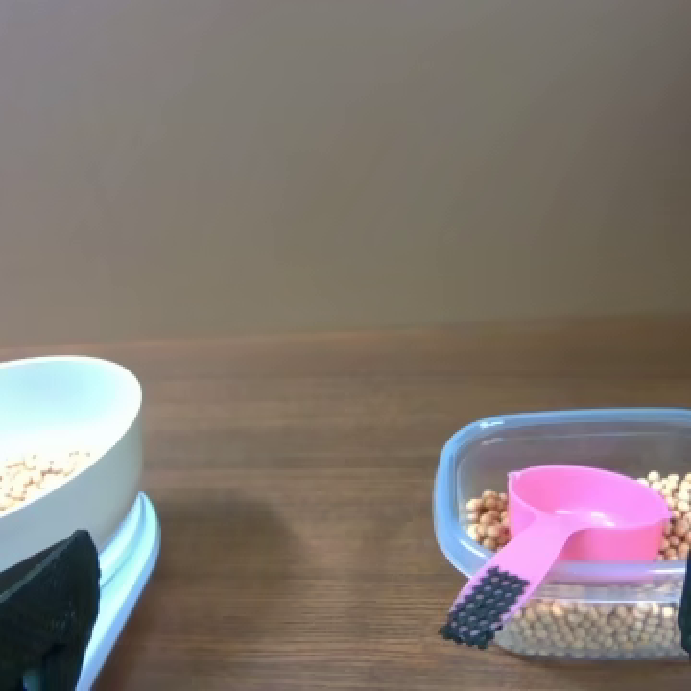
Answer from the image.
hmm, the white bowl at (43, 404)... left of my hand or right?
left

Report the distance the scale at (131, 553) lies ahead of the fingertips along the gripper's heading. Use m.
0.181 m

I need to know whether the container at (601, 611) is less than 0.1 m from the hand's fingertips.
nope

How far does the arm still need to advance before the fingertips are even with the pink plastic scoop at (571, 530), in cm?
13.2 cm

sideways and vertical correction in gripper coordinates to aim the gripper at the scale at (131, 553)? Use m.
left 0.144 m; down 0.167 m

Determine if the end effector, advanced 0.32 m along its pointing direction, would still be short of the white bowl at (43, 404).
nope

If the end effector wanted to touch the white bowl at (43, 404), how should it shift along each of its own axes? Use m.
left 0.220 m; down 0.119 m; forward 0.256 m

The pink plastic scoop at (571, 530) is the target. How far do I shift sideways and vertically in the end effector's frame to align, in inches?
right 2.8 in; down 4.2 in

